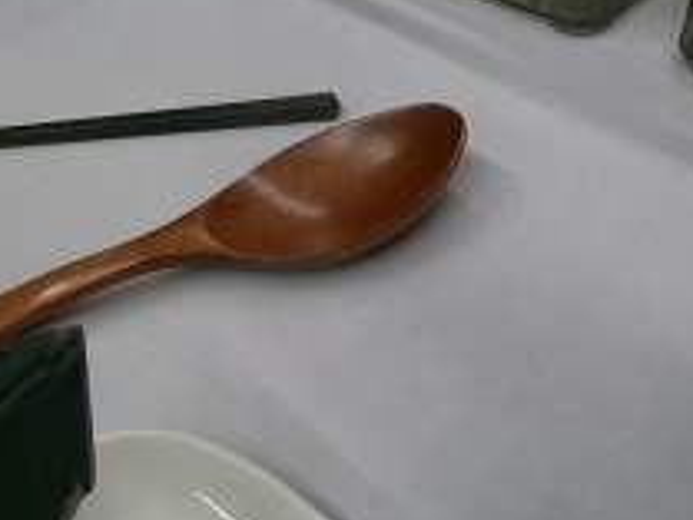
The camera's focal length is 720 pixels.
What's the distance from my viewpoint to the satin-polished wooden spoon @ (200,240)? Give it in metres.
0.170 m.
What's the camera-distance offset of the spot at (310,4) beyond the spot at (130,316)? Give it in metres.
0.082 m.
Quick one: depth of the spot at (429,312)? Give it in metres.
0.160 m.
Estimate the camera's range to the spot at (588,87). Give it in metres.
0.201 m.
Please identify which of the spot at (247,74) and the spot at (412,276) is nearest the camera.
The spot at (412,276).
